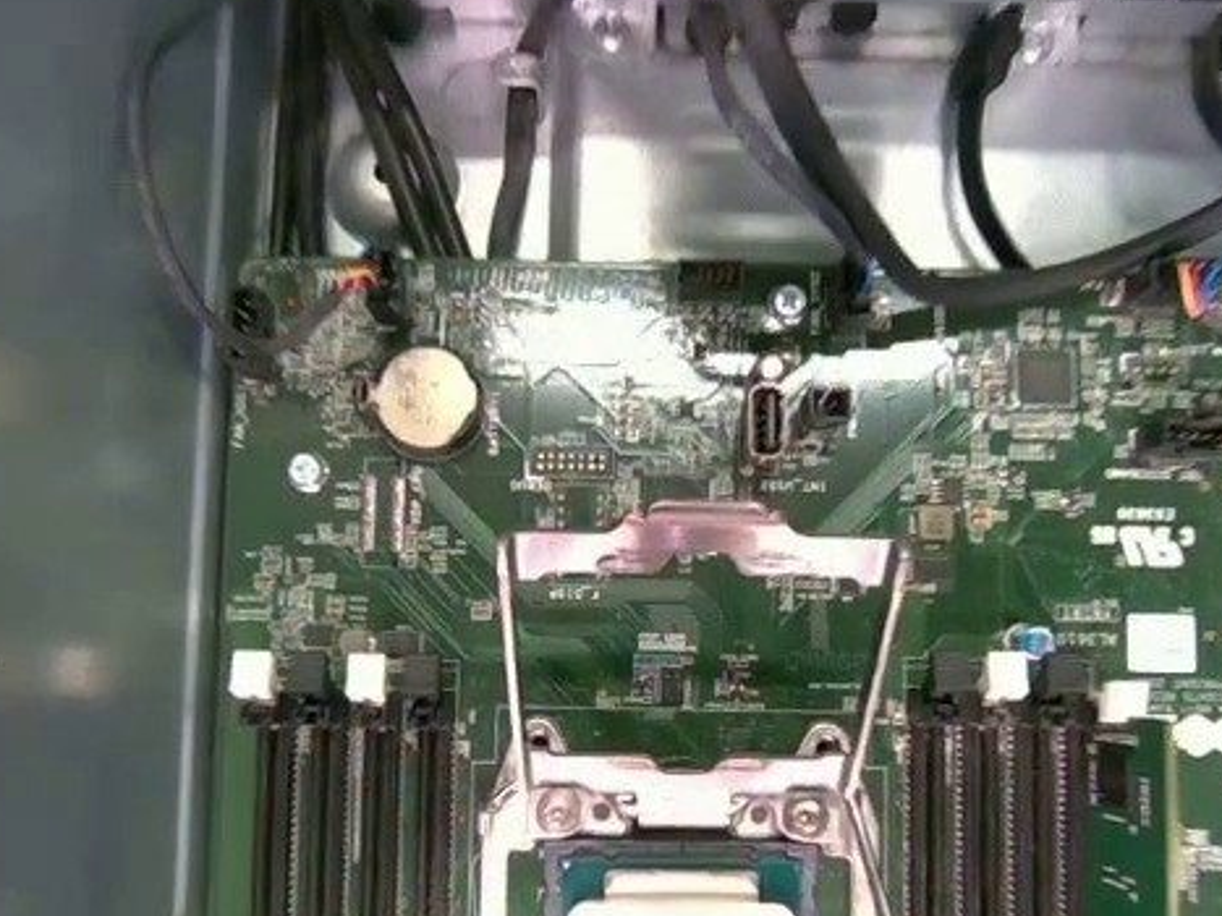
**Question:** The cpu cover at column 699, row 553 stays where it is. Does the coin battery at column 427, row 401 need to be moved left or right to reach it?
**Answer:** right

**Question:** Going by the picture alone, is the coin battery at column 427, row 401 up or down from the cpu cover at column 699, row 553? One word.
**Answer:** up

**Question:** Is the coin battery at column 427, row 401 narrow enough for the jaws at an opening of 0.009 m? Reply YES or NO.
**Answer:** NO

